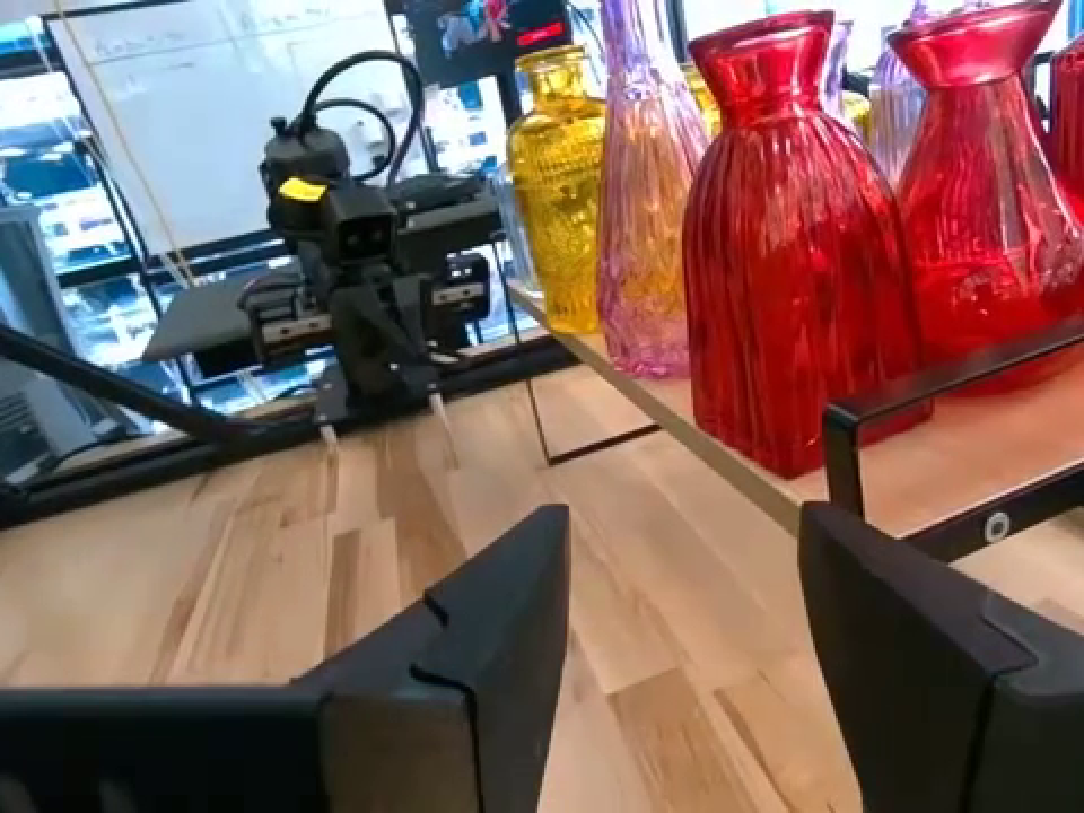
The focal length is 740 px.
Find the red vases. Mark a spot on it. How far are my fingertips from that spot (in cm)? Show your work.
Where the fingertips would meet: pixel (691, 533), depth ~ 10.9 cm
Red vases: pixel (789, 249), depth ~ 18.1 cm
Forward = object depth - fingertip depth = 18.1 - 10.9 = 7.2 cm
Right of the fingertips ~ 3.1 cm
Down from the fingertips ~ -5.8 cm
Distance = sqrt(forward**2 + right**2 + down**2) = sqrt(7.2**2 + 3.1**2 + (-5.8)**2) = 9.8 cm
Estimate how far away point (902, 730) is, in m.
0.076
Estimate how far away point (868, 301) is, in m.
0.189
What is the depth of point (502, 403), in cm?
72.3
